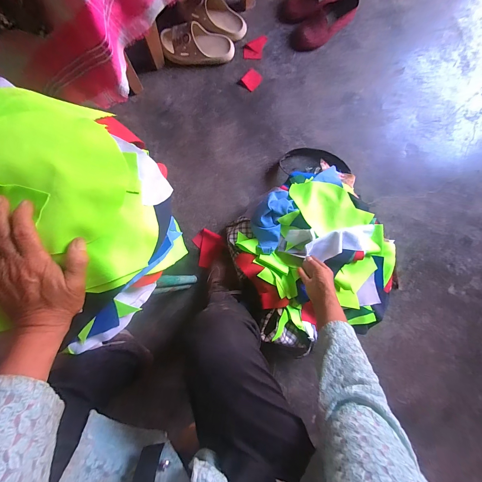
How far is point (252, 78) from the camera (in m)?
0.774
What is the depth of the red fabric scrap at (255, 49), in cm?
78.4
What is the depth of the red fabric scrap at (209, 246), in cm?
75.1
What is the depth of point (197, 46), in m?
0.715
